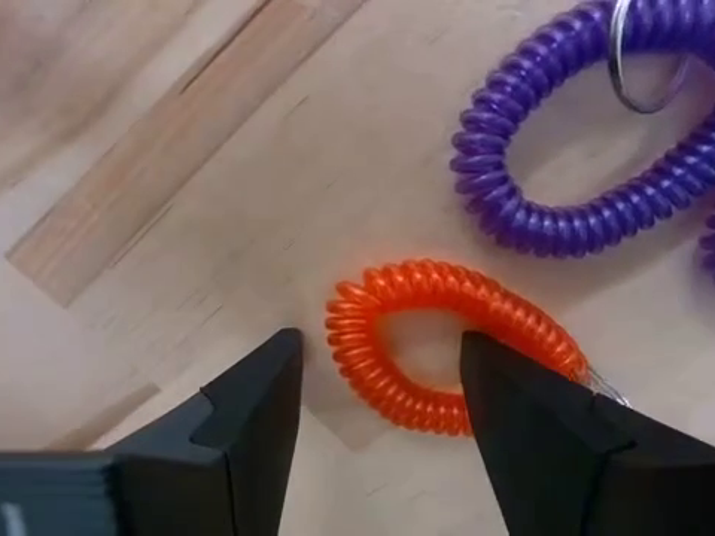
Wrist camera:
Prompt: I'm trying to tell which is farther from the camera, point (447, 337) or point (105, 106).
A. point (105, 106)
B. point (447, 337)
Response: B

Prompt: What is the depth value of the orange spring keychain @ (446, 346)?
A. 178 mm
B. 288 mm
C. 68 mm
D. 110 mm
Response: D

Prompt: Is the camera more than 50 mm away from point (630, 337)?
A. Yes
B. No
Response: A

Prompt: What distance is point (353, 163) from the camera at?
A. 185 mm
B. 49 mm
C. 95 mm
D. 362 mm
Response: C

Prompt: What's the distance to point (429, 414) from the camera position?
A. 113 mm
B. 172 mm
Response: A

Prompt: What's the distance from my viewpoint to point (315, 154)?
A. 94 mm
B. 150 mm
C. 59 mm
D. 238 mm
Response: A

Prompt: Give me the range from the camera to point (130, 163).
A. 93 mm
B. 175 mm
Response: A

